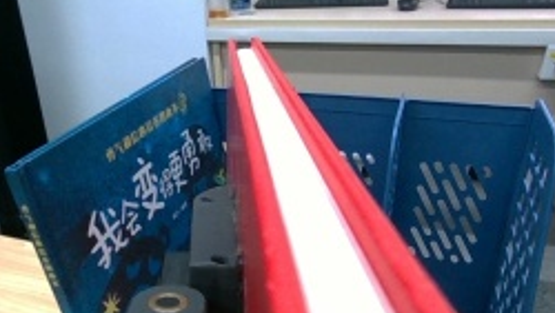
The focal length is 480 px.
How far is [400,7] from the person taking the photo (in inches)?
59.66

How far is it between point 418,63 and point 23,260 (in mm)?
1161

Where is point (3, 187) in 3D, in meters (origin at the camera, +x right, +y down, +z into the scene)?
(-0.980, 0.108, 1.614)

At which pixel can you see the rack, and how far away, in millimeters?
(460, 196), 379 millimeters

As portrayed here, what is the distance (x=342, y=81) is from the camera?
1.504 m

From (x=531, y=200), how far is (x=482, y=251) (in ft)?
0.302

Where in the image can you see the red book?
[303,240]

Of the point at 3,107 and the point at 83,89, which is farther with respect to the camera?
the point at 83,89

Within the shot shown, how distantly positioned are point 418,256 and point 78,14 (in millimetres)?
1569

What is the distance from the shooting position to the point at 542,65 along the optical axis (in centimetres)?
133.3

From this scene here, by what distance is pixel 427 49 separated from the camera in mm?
1402

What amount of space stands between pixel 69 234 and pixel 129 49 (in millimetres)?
1514

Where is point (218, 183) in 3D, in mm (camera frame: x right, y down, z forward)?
(-51, 23, 407)

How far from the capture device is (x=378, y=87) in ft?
4.867

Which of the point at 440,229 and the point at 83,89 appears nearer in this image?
the point at 440,229

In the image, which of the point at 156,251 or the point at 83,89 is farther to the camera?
the point at 83,89

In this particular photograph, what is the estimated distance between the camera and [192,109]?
0.367 meters

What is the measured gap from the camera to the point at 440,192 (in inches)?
15.03

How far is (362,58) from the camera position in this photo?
145.6 cm
